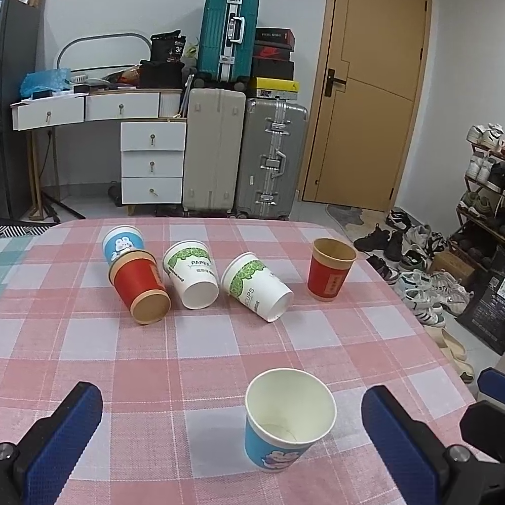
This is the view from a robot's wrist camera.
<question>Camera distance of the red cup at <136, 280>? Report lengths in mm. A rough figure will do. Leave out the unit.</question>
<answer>388</answer>
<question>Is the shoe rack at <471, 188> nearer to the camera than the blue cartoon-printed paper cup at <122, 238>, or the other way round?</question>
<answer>blue cartoon-printed paper cup</answer>
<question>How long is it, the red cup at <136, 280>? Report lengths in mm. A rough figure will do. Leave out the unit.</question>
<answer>101</answer>
